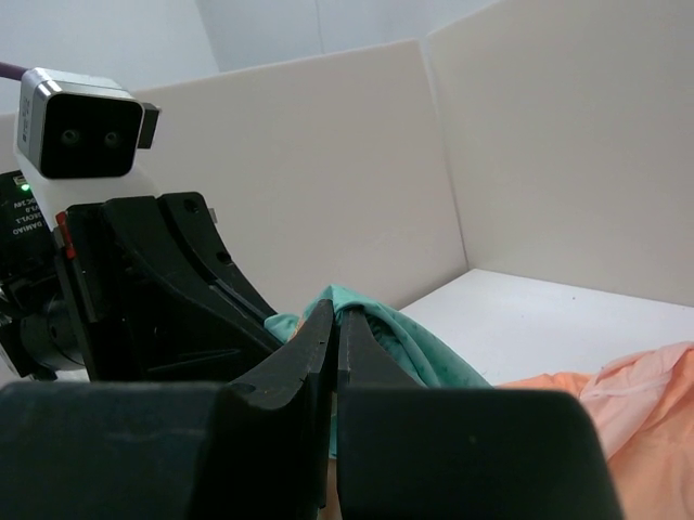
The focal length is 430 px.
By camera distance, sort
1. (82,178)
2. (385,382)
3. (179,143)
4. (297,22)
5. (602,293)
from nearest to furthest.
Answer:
1. (385,382)
2. (82,178)
3. (179,143)
4. (602,293)
5. (297,22)

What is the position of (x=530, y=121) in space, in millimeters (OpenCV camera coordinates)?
(318, -247, 771)

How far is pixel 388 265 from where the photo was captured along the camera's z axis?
36.97 inches

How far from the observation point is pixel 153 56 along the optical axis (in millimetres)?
1515

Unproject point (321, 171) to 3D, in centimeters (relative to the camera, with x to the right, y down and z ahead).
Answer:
(-6.7, -16.5, 82.2)

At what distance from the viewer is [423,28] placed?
88.8cm

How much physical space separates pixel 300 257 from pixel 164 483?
2.621 feet

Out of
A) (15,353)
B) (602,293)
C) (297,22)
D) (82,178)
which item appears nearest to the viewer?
(82,178)

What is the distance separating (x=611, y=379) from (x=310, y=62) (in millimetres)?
699

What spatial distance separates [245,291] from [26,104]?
122 millimetres

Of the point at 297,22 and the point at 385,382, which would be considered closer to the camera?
the point at 385,382

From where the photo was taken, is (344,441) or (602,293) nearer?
(344,441)

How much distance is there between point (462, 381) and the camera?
0.14m

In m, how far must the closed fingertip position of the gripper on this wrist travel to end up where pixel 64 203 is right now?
0.14

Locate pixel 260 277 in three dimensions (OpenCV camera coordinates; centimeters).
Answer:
(-17.6, 3.8, 78.4)

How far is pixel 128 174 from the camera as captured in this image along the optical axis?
0.22 metres

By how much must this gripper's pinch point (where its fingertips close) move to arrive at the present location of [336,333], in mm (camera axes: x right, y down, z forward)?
(1, 1, -34)

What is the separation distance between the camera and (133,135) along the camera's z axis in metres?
0.21

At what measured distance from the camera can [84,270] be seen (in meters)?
0.18

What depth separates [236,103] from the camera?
2.363 feet

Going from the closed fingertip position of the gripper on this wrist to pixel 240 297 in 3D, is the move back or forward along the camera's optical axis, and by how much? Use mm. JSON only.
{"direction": "forward", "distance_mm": 35}

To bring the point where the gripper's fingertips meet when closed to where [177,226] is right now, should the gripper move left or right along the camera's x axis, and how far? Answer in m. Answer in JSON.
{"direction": "left", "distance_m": 0.078}

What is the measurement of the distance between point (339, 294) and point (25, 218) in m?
0.20

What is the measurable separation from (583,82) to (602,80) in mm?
29

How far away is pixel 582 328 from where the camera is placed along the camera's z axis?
68.8 centimetres

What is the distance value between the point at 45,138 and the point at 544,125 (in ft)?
2.50

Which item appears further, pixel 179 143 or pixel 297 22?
pixel 297 22
